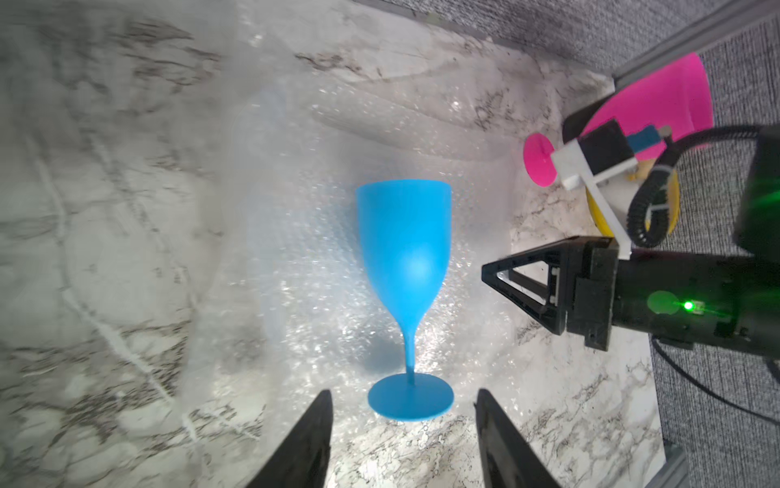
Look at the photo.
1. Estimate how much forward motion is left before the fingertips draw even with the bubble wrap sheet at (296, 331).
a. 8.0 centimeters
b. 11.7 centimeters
b
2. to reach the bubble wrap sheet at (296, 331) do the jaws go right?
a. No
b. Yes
a
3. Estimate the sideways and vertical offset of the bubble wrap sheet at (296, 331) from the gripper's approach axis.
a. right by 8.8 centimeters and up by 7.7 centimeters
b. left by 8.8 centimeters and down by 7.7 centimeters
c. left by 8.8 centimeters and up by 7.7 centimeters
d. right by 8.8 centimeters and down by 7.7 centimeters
b
